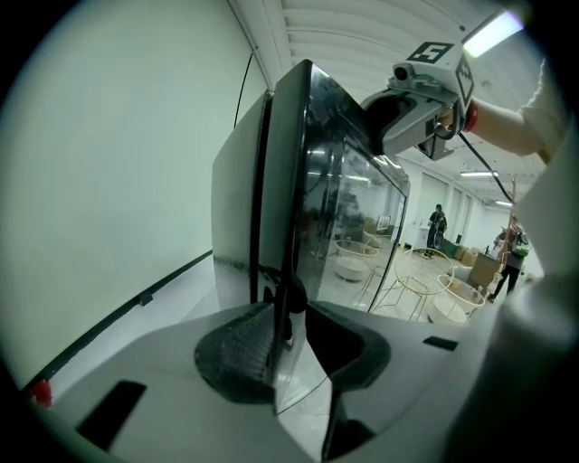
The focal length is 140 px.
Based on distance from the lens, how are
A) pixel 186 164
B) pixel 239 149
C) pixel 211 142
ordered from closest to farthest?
1. pixel 239 149
2. pixel 186 164
3. pixel 211 142

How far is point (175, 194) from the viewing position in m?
0.62

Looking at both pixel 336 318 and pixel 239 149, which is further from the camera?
pixel 239 149

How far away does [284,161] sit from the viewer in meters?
0.10

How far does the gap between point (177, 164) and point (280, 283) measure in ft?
2.83

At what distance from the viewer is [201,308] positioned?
61.4cm

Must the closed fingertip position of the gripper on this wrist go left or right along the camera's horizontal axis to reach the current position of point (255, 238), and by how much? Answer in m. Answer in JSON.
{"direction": "left", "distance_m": 0.039}

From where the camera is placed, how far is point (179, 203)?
65.4cm

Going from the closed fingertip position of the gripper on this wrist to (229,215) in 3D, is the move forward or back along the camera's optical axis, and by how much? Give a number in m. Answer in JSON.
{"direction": "forward", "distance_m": 0.070}

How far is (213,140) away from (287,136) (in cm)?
105.8

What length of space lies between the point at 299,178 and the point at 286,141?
1.30 inches

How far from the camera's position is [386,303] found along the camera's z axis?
4.266 feet

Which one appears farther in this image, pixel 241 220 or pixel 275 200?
pixel 241 220

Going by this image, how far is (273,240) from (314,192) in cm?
4.9

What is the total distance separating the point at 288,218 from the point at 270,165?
49mm

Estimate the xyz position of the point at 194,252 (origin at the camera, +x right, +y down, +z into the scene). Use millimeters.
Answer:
(-649, 137, 832)

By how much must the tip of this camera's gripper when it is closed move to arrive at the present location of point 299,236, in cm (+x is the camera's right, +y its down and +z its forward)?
(0.1, -5.1, -1.0)

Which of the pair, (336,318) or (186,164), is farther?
(186,164)

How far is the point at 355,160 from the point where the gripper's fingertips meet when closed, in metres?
0.14

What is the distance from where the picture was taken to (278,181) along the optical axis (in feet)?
0.33

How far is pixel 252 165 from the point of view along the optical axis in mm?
121

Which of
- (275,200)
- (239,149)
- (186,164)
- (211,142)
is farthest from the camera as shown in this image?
(211,142)

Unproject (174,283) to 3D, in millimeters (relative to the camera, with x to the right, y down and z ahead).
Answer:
(-728, 324, 697)

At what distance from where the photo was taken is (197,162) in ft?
2.35

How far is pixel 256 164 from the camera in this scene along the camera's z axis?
0.12 metres

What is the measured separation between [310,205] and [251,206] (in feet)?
0.19

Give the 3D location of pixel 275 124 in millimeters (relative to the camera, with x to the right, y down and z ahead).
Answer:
(-11, -93, 99)
